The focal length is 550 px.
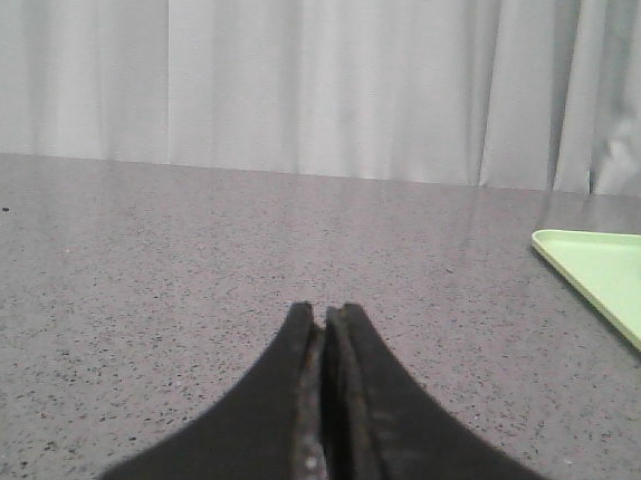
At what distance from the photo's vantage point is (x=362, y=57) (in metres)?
0.722

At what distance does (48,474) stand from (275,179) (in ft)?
1.782

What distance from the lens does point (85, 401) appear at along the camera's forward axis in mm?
275

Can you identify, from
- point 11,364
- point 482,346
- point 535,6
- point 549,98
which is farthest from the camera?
point 549,98

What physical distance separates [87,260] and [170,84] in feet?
1.225

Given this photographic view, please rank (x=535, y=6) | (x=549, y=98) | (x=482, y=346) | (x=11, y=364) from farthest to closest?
(x=549, y=98)
(x=535, y=6)
(x=482, y=346)
(x=11, y=364)

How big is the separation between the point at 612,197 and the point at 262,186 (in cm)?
48.6

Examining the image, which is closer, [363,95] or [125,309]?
[125,309]

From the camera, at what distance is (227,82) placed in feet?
2.410

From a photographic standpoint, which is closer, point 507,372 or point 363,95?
point 507,372

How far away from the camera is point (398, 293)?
16.29 inches

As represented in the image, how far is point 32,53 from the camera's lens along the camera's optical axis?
72.5 cm

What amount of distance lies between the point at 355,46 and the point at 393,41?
0.050 metres

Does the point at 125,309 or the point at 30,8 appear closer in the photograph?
the point at 125,309

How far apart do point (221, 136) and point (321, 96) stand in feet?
0.490

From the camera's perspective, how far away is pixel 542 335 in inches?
14.36

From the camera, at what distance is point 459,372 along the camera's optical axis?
1.041ft

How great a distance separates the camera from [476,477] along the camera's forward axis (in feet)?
0.205

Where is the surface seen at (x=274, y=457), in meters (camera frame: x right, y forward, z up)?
(-0.005, 0.063, -0.024)

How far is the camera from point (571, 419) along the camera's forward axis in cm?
28.3

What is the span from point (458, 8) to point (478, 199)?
0.250 meters

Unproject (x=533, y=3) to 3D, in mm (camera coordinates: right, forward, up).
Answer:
(273, 690, 303)

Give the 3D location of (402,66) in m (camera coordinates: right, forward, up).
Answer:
(0.110, 0.726, 0.233)
